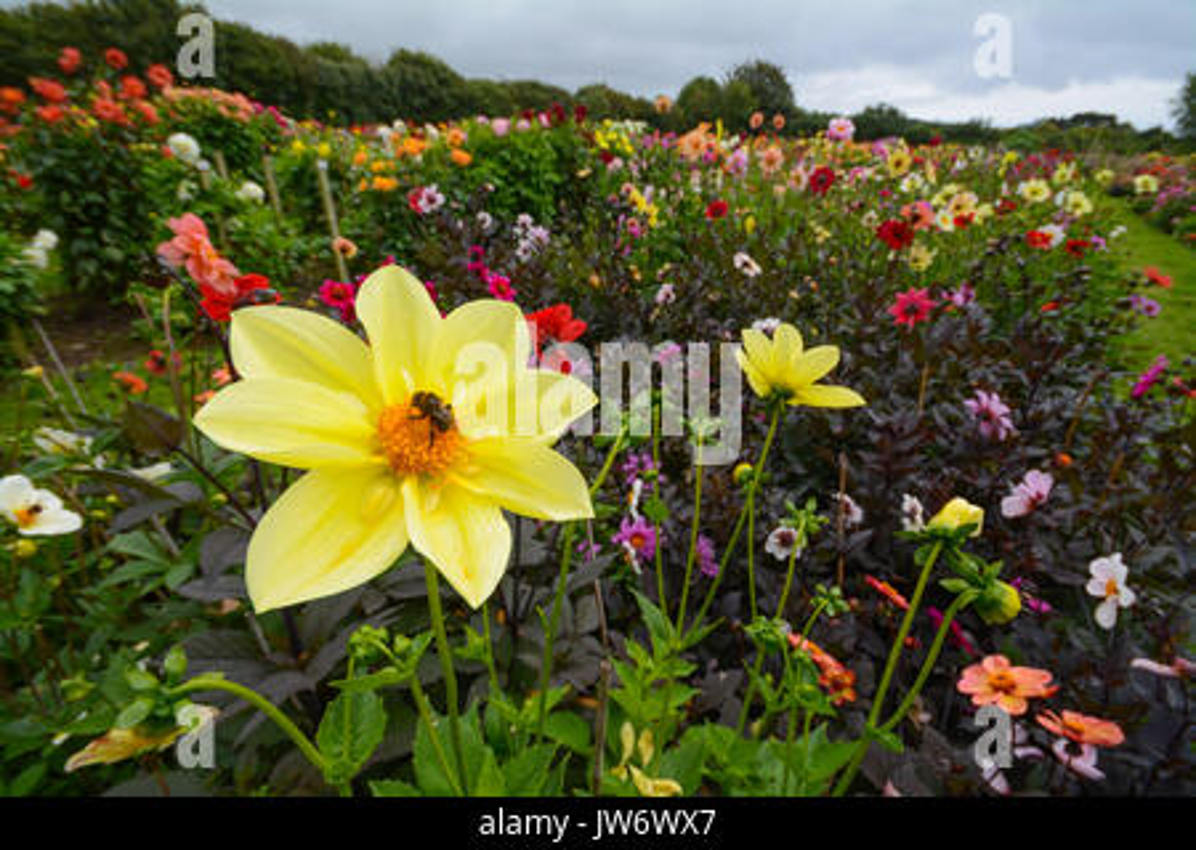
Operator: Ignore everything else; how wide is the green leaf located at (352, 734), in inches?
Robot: It measures about 0.8 in.
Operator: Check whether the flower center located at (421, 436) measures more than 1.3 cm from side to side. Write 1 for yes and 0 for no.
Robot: 1
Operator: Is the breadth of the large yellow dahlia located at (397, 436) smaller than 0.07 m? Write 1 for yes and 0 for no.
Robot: 0
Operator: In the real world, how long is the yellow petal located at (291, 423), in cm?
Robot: I'd say 4.4 cm.
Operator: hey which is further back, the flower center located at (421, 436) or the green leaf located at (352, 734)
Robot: It would be the green leaf.
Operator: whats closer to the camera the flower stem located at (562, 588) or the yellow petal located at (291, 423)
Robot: The yellow petal, by the look of it.
